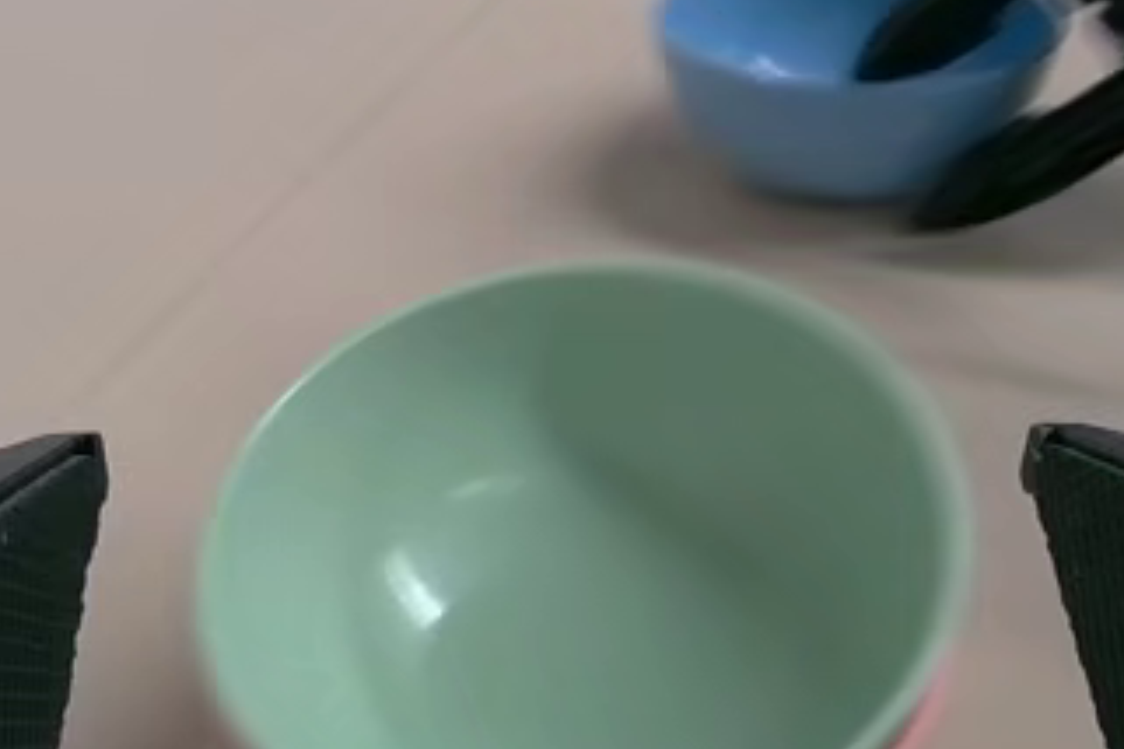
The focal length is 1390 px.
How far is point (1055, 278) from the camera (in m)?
0.386
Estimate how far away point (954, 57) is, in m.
0.446
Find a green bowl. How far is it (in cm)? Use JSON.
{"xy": [586, 575], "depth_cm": 29.6}
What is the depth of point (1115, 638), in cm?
9.1
